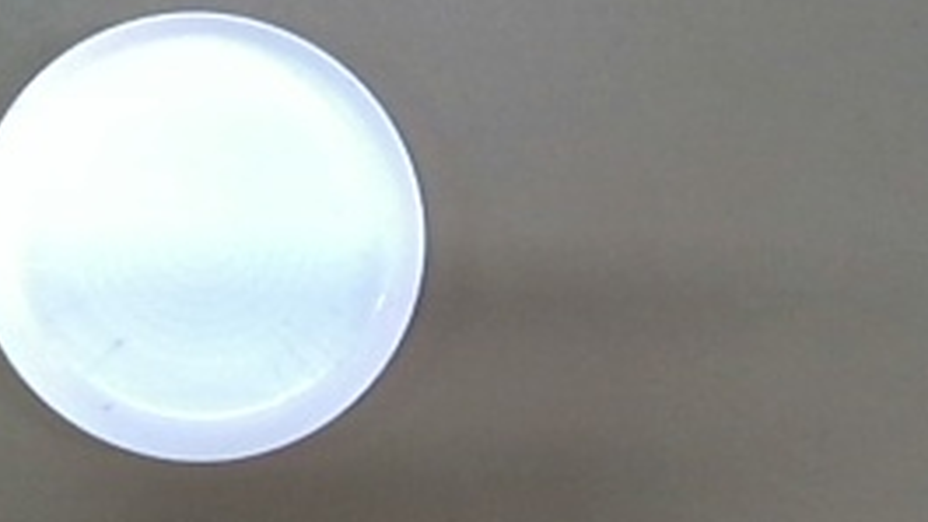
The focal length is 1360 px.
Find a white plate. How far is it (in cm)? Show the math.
Position in the image: (201, 197)
Edge pixels: (197, 15), (197, 460)
Span in the image = 460 − 15 = 445 px
Actual span ≈ 18.5 cm
Depth = focal length × actual span ÷ span in the image = 1360 × 18.5 ÷ 445 = 56.5 cm
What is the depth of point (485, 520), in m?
0.592
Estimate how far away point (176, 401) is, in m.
0.576
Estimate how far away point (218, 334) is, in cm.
57.2
